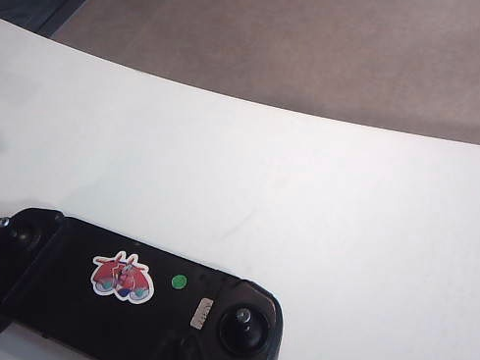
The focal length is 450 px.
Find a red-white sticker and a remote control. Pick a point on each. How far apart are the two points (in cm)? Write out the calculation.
Red-white sticker: at (123, 278), depth ≈ 30.0 cm
Remote control: at (117, 313), depth ≈ 28.6 cm
Offset across the image ≈ 1.9 cm
Depth offset = 30.0 - 28.6 = 1.4 cm
Distance = sqrt(offset across the image^2 + depth offset^2) = sqrt(1.9^2 + 1.4^2) = 2.4 cm
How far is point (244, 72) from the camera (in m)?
1.382
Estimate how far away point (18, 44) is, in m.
0.485
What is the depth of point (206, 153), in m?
0.378
